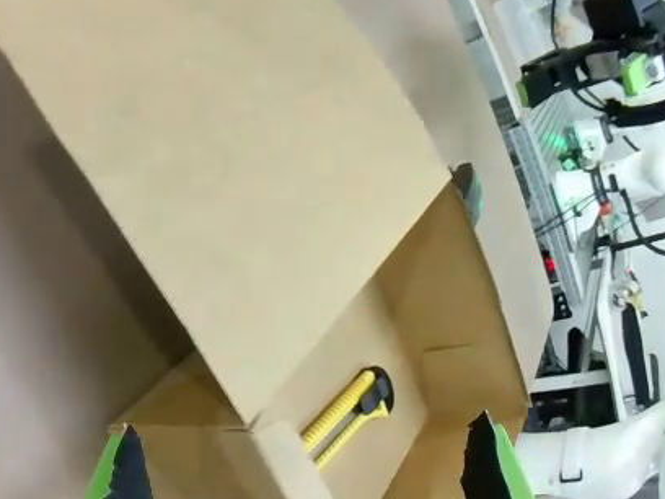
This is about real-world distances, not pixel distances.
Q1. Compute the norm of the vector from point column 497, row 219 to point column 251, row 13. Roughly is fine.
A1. 50 cm

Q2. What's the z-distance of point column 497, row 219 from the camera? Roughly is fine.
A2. 70 cm

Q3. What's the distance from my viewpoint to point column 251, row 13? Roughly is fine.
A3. 27 cm

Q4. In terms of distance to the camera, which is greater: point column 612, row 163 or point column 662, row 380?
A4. point column 662, row 380

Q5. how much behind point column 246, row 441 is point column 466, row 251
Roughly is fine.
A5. 20 cm

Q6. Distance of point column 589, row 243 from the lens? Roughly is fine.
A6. 196 cm

